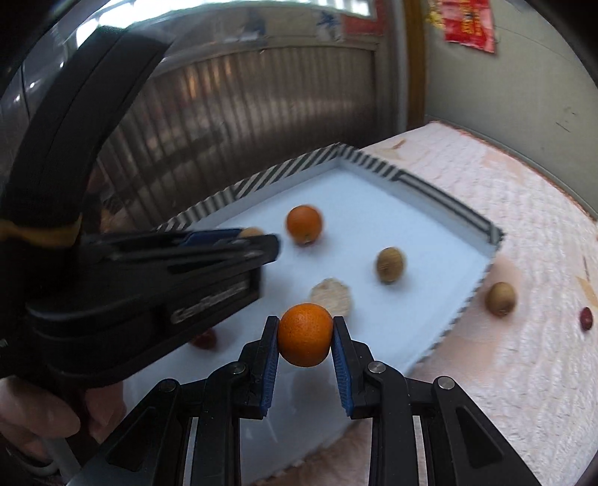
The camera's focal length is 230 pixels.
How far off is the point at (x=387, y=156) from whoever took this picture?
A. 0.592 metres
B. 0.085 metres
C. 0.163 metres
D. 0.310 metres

D

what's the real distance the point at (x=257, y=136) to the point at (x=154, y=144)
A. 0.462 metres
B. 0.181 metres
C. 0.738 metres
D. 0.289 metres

B

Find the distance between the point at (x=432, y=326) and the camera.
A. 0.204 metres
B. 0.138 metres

B

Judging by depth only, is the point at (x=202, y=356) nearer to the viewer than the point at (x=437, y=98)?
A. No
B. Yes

B

